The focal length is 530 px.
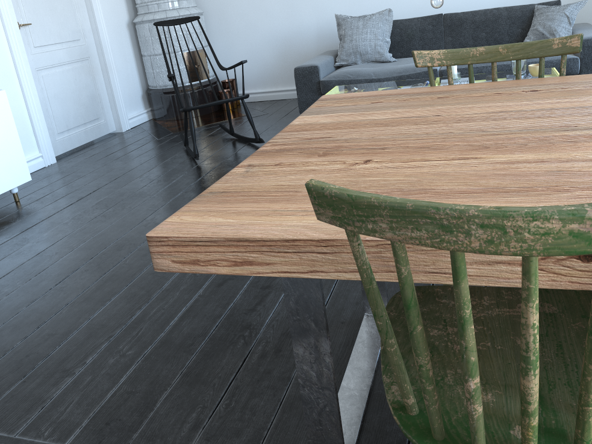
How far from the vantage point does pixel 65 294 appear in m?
2.24

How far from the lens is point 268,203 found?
864 mm

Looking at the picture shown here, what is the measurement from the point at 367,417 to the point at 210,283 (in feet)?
3.08

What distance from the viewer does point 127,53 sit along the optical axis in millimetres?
5264

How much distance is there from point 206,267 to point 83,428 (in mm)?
979

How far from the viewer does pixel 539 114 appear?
1132 millimetres

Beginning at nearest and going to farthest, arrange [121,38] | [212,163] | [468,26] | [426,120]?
[426,120], [212,163], [468,26], [121,38]

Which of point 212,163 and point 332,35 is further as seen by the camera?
point 332,35

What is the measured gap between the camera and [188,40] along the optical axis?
16.9 feet

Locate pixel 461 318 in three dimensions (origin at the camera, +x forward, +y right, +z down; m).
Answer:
(0.59, 0.18, 0.10)

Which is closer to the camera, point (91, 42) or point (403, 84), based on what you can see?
point (91, 42)

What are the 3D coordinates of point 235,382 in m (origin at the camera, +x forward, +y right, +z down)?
(1.60, -0.17, 0.46)

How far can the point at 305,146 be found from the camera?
3.82ft

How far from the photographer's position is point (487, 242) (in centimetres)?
52

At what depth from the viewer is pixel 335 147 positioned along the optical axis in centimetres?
112

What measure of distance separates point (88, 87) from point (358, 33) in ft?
8.34

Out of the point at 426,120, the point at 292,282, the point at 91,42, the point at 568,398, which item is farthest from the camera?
the point at 91,42

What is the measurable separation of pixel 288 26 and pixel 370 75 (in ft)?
5.20

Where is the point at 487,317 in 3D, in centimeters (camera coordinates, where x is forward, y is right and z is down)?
(97, 34, 17)

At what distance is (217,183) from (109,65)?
14.8 ft

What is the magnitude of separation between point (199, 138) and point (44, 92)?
1.35 meters

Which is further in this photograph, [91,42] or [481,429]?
[91,42]

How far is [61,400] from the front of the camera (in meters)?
1.64
